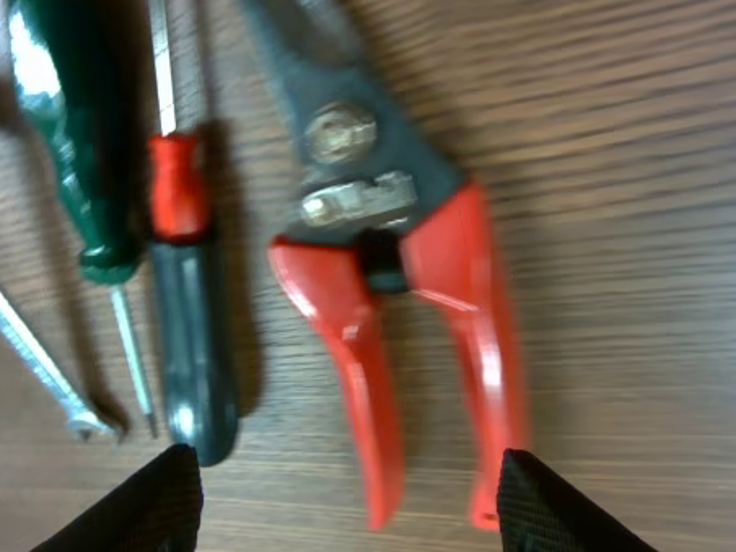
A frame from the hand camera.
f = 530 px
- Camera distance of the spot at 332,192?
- About 4.5 inches.
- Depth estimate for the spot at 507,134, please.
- About 4.5 inches.
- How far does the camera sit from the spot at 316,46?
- I'd say 4.1 inches.
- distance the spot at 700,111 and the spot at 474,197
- ~1.8 inches
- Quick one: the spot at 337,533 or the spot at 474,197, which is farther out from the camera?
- The spot at 337,533.
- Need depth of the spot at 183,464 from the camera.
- Its depth is about 3.3 inches.
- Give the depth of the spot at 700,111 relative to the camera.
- Depth: 4.1 inches.
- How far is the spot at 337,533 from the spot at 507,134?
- Around 5.8 inches, point to point.
